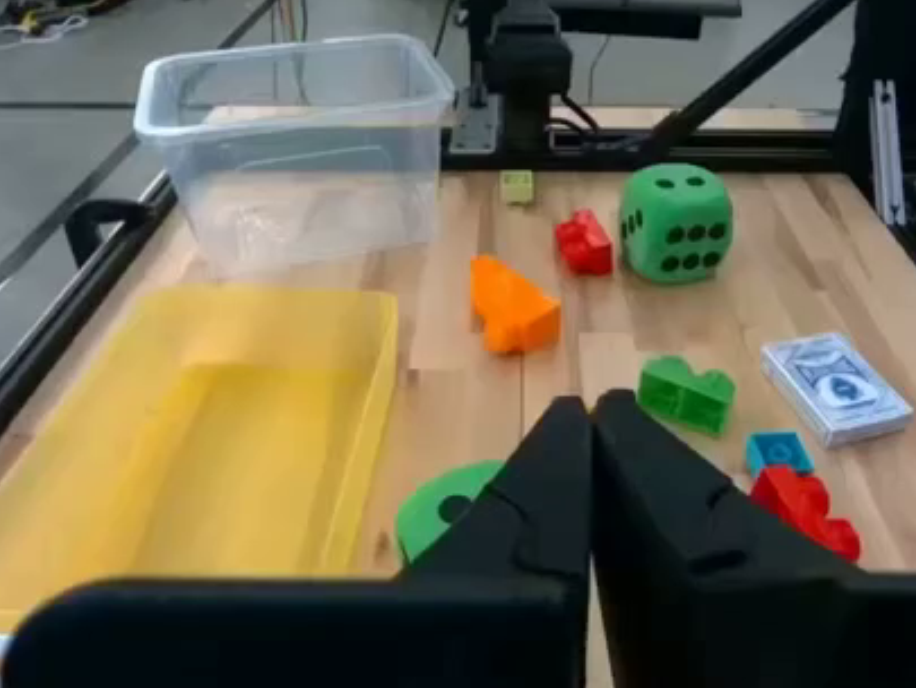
Would pulling the small blue block at (774,446) to the left bring it closer to the centre of the photo? Yes
Measuring x from the photo's centre, increasing to the right, is the small blue block at (774,446)'s horizontal error negative or positive? Positive
With the green block at (675,216) in the right hand and the white bin at (288,127) in the left, each pinched across its width, which hand has the smaller gap between its fingers, left arm or right arm? Right arm
Which would you need a bigger bag to carry, the white bin at (288,127) or the green block at (675,216)? The white bin
